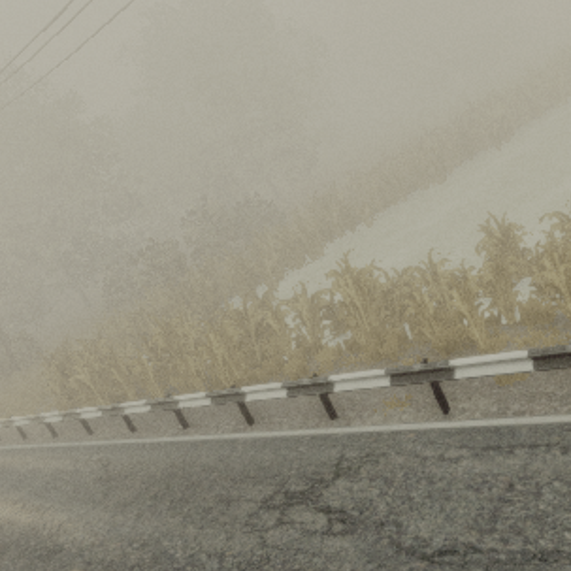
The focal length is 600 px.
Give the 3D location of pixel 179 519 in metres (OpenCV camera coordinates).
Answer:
(-1.63, 3.55, 8.92)

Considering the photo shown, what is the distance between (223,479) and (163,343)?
6055mm

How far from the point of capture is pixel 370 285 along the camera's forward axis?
12.9m

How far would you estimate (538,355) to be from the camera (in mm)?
7594

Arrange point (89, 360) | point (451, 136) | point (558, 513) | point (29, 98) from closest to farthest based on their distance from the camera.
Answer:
point (558, 513), point (89, 360), point (451, 136), point (29, 98)

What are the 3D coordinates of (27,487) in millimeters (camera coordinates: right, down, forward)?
(-5987, 4660, 13229)

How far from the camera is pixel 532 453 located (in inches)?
280

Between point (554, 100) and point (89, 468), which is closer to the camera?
point (89, 468)

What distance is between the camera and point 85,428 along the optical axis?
15.3m

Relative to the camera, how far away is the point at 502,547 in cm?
591

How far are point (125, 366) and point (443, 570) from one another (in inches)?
444

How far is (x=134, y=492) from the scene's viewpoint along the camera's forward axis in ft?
34.4

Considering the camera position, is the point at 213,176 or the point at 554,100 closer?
the point at 554,100

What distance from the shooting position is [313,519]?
7553mm

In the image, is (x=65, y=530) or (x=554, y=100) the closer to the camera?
(x=65, y=530)

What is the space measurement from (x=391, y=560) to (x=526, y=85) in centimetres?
2777

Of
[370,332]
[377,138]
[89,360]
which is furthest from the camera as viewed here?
[377,138]

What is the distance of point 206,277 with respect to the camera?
939 inches

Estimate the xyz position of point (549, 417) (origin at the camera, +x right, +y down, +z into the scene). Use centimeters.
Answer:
(315, 162, 768)

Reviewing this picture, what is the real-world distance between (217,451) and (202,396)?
1.23 metres
